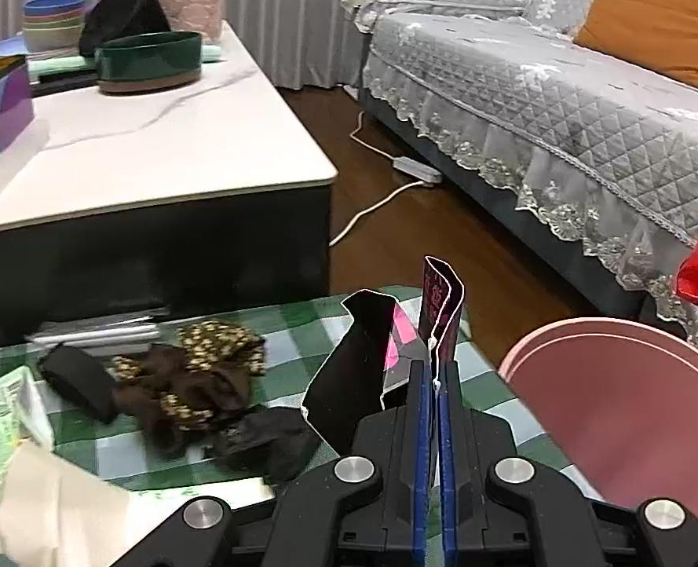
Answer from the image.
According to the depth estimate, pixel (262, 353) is thirty-two centimetres from the camera.
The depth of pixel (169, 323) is thirty-four centimetres.
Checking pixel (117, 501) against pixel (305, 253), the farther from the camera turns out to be pixel (305, 253).
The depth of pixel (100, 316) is thirty-two centimetres.
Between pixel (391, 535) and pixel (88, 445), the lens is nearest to pixel (391, 535).
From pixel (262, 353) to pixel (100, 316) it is twelve centimetres.
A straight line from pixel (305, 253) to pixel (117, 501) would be twenty-one centimetres long.
